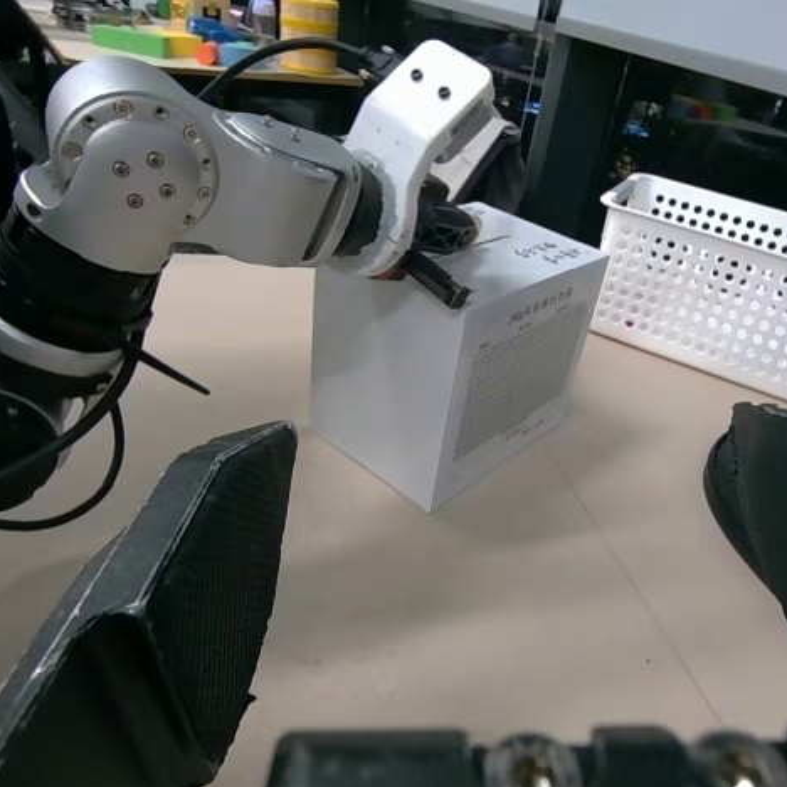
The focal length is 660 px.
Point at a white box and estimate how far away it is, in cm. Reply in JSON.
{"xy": [427, 390], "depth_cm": 36.5}
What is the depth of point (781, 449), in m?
0.087
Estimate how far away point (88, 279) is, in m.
0.245
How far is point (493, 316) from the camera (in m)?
0.354
